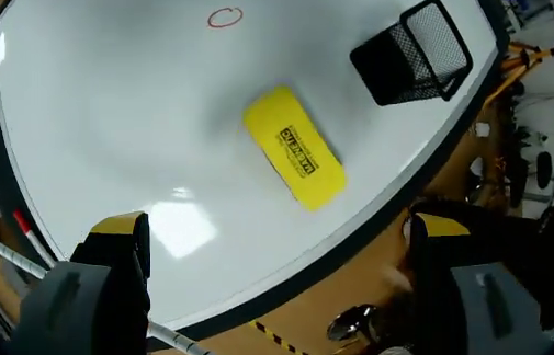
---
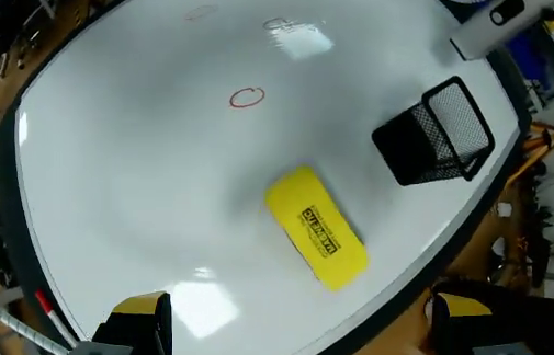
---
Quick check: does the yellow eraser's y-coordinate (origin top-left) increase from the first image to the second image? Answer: Yes.
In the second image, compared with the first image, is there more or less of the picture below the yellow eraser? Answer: Less.
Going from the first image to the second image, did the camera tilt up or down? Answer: Up.
